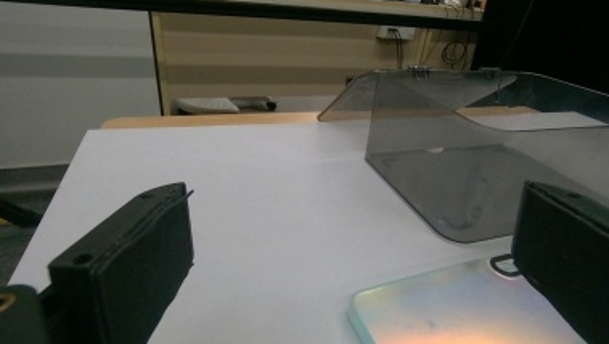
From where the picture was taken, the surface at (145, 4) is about 95.2 cm away.
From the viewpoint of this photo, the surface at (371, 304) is 21.6 cm away.
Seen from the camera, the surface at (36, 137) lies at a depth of 128.0 cm.
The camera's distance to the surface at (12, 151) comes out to 127.8 cm.
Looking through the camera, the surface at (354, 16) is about 115.5 cm away.
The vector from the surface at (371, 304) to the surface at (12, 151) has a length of 153.4 cm.
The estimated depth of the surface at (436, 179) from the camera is 27.8 cm.
